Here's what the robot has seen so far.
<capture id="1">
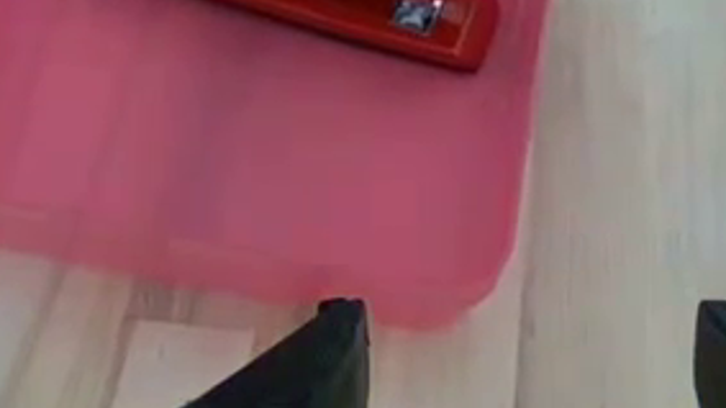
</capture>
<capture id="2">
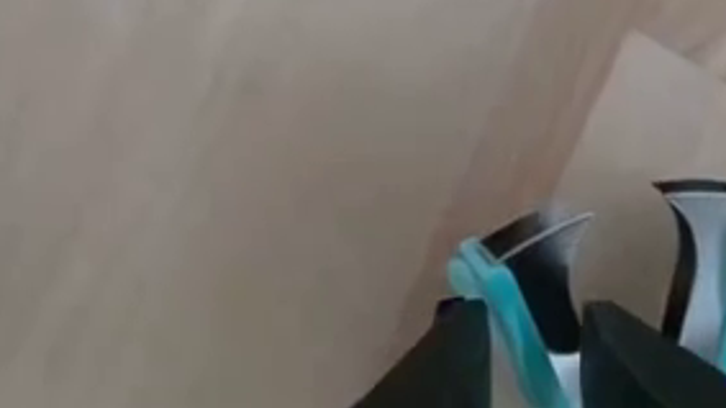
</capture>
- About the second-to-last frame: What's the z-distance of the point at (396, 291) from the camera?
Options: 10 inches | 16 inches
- 10 inches
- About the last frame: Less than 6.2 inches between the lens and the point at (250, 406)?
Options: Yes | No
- Yes
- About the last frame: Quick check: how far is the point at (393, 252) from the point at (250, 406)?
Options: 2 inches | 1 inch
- 1 inch
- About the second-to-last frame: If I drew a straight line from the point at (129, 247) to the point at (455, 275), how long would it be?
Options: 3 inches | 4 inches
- 4 inches
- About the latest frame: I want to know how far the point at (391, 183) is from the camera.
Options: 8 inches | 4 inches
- 4 inches
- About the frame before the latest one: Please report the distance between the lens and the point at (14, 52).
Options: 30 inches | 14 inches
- 14 inches
